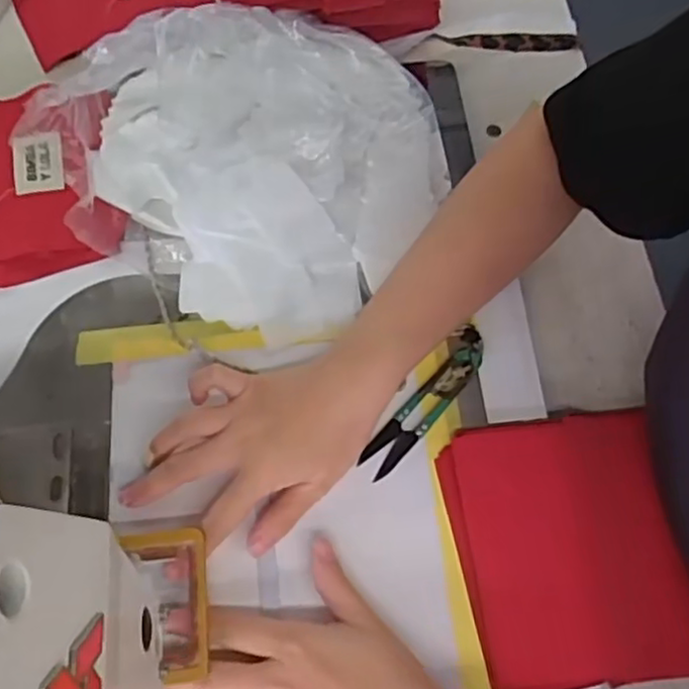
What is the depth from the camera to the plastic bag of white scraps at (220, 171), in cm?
45.6
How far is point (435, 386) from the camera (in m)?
0.436
